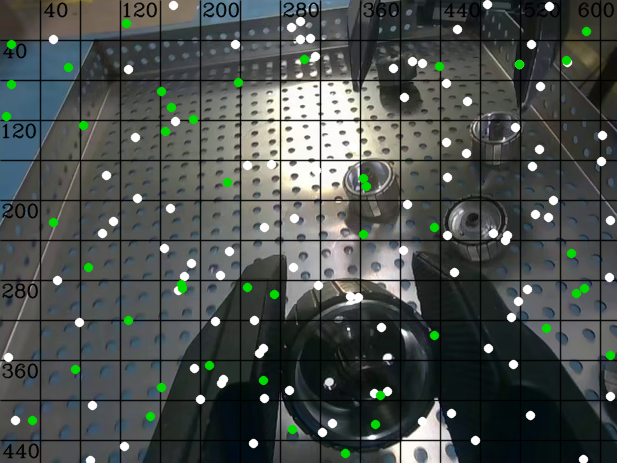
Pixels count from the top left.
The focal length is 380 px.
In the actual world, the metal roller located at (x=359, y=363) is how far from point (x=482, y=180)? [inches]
9.1

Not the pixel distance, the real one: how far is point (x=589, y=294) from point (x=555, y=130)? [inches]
5.6

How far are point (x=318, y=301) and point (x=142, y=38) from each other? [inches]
16.9

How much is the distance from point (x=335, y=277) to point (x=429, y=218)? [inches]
3.1

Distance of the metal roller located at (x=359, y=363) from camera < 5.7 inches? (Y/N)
Y.

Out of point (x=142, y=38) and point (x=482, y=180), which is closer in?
point (x=482, y=180)

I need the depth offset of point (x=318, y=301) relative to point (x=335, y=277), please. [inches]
-5.9

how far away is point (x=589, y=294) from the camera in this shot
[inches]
8.4

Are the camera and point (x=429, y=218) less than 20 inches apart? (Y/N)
Y.

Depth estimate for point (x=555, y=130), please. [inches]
11.4

